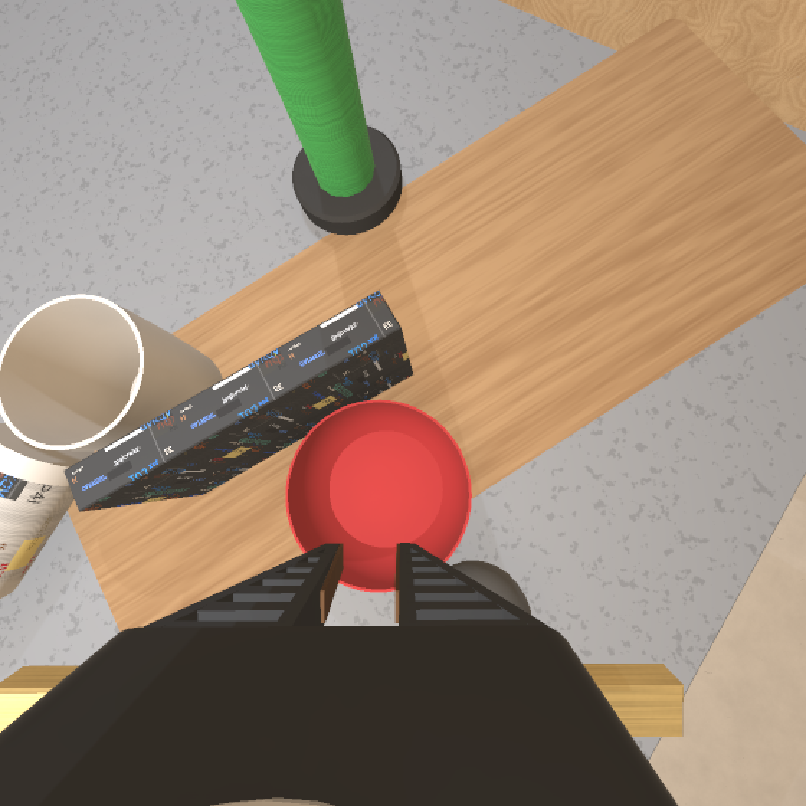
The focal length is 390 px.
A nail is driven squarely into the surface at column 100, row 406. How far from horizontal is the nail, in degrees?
4
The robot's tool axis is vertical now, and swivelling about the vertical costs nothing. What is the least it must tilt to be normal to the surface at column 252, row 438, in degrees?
90
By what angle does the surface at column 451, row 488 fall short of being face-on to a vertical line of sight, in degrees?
56
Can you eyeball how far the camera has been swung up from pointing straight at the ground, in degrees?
10
